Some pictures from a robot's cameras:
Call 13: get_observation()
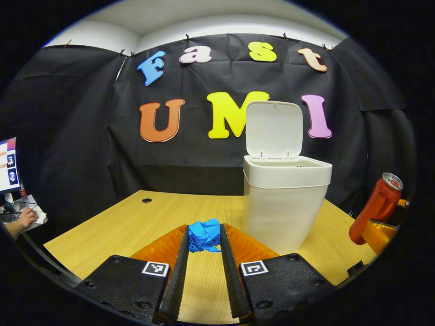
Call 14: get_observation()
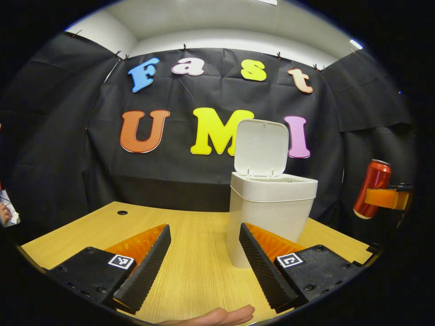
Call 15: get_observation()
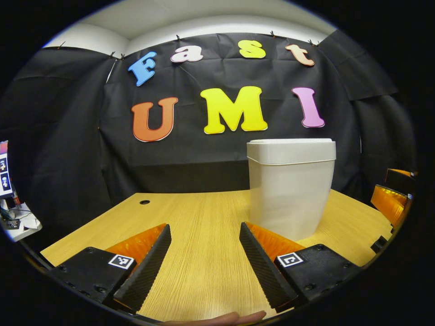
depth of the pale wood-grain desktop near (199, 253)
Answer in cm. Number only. 27.7
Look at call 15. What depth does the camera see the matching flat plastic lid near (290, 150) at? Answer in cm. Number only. 22.8
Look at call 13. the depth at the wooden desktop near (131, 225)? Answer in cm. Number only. 40.5
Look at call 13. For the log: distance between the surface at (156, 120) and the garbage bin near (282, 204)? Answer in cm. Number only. 79.4
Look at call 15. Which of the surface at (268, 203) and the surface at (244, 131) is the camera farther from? surface at (244, 131)
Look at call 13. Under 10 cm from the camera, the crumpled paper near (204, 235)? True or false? False.
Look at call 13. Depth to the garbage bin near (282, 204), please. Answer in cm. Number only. 24.6
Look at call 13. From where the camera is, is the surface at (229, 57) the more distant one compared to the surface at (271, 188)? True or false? True.
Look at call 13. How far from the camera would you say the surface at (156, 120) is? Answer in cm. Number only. 76.1
